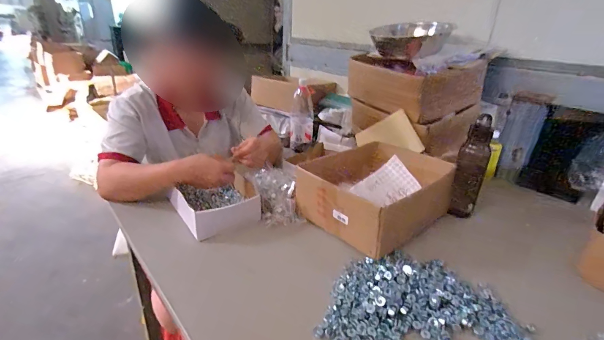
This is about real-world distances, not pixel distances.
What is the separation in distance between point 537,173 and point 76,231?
210.9cm

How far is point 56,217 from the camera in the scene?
1822 millimetres

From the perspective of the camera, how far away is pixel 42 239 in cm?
172.5

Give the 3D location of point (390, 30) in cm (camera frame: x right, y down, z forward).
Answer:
(27.8, -44.1, 100.6)

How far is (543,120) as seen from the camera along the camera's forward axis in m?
0.905

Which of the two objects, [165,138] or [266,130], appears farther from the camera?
[266,130]

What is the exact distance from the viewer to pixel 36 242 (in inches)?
67.29

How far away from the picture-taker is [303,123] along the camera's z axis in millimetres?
1211

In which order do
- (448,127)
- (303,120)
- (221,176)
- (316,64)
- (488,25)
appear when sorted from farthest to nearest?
(316,64)
(303,120)
(488,25)
(448,127)
(221,176)

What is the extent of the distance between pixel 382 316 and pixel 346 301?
6.0cm

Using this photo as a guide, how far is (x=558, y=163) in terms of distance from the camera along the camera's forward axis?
0.898 meters

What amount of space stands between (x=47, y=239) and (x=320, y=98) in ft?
5.450

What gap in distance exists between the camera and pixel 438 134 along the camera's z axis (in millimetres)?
850

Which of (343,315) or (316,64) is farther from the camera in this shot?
(316,64)

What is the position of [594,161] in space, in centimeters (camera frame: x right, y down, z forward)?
(76.1, -2.1, 82.6)

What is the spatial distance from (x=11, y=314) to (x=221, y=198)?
1320 mm

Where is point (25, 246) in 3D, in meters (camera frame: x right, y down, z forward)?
(-1.470, 0.405, 1.691)

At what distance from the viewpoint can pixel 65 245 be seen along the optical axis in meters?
1.676

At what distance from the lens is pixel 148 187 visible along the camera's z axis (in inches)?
28.49

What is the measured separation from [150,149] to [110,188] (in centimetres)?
17.8

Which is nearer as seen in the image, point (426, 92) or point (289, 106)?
point (426, 92)

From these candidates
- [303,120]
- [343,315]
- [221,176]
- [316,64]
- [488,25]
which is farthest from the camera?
[316,64]

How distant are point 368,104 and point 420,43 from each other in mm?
212
